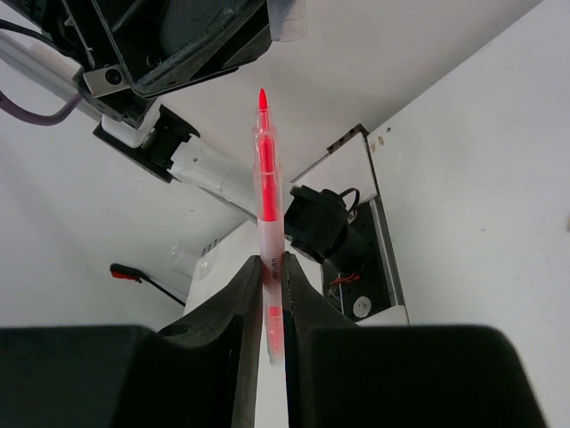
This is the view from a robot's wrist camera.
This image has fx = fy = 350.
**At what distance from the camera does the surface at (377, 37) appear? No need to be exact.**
60 cm

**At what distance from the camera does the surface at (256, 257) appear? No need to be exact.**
14 cm

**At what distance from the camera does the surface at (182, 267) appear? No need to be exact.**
97 cm

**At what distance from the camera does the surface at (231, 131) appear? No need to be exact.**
75 cm

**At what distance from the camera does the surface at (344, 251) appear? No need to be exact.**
47 cm

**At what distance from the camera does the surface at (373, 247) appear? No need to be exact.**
51 cm

